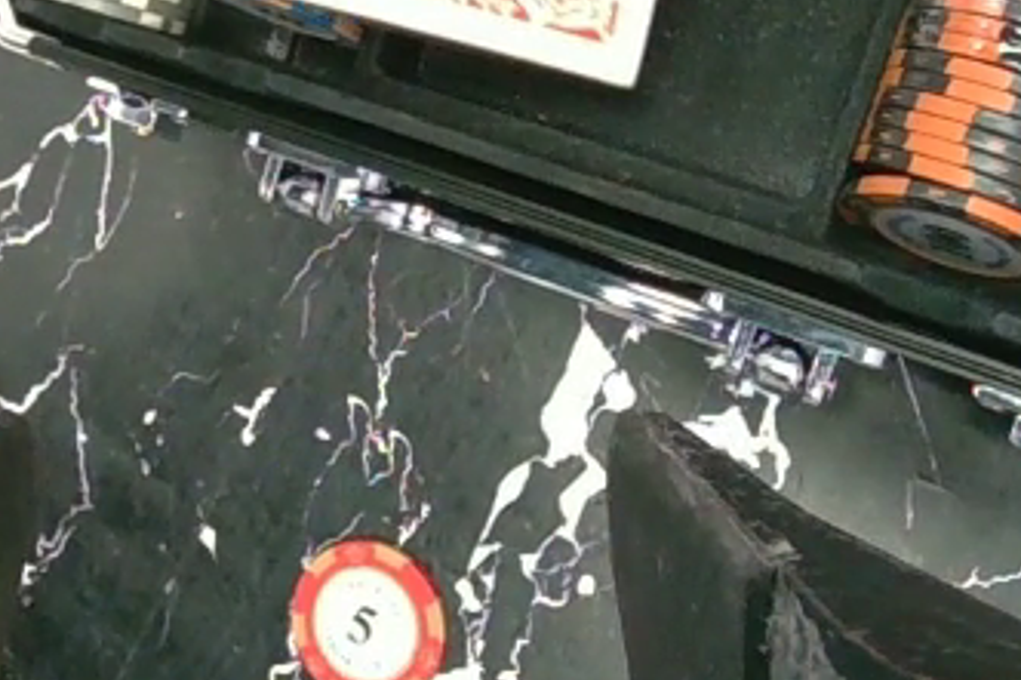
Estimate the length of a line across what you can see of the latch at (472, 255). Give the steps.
True size ~ 12.6 cm
Opposite edges: (258, 183), (835, 377)
Apparent size = sqrt((835 - 258)**2 + (377 - 183)**2) = 609 px
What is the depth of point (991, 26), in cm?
21.4
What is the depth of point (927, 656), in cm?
7.6
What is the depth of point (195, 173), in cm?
33.9
